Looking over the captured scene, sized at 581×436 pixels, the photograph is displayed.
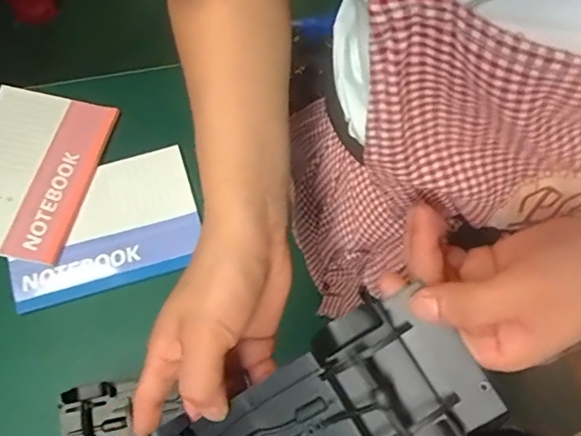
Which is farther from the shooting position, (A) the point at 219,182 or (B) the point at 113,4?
(B) the point at 113,4

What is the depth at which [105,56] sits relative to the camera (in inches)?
64.58

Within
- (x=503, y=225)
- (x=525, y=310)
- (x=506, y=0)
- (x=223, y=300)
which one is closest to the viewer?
(x=506, y=0)

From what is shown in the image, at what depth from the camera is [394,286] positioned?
10.58 inches

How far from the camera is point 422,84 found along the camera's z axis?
0.209 meters

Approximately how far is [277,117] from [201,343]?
0.479ft

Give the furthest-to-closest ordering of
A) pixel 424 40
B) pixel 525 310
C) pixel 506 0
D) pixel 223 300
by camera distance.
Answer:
1. pixel 223 300
2. pixel 525 310
3. pixel 424 40
4. pixel 506 0

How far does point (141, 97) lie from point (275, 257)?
392mm

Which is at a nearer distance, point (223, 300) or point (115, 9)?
point (223, 300)

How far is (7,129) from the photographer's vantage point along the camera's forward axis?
58.5 cm

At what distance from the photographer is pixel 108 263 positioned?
541 mm

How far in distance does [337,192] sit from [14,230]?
0.346m

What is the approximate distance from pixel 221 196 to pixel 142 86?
1.272 ft

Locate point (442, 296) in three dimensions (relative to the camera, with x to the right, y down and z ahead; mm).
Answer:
(71, 37, 249)

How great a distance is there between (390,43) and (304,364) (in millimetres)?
164

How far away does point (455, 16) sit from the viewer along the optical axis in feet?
0.567

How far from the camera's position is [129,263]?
54.3 cm

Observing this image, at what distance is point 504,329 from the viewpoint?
0.247 metres

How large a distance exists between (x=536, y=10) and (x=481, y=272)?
0.528 feet

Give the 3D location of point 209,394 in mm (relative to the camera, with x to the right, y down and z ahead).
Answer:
(-41, 89, 268)

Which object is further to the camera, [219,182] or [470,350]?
[219,182]

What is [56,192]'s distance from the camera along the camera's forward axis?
0.559 m

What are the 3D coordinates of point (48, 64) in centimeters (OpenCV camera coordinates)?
(-69.8, -44.1, 151.6)
